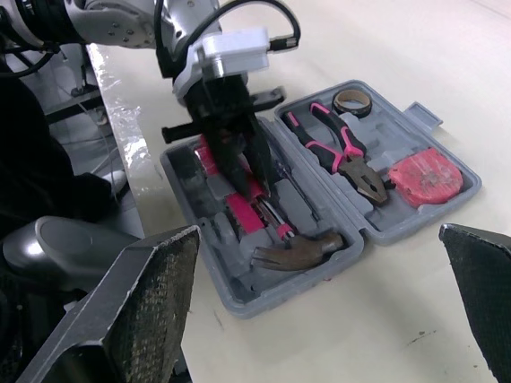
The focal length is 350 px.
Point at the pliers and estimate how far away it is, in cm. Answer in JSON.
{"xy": [350, 163], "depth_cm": 32.5}
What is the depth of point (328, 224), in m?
0.291
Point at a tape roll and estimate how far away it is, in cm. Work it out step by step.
Pixel: (355, 96)
Endpoints: (333, 104), (371, 104)
Apparent span = 371 - 333 = 38 px
True span ~ 4.2 cm
Depth = focal length * true span / apparent span = 350 * 4.2 / 38 = 38.7 cm
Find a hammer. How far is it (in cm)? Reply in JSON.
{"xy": [306, 253], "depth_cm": 26.7}
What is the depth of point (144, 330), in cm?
6.6
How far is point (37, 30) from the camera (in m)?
0.315
